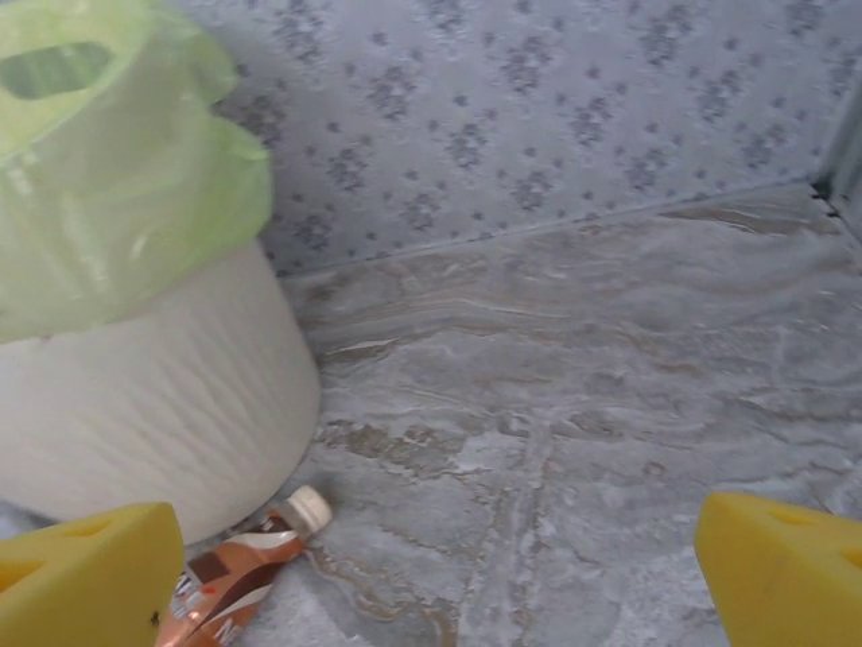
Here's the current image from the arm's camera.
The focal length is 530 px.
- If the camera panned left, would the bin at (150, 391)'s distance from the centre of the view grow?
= no
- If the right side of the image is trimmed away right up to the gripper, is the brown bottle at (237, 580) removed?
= no
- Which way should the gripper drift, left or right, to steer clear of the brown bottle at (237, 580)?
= right
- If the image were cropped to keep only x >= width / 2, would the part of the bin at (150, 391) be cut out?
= yes
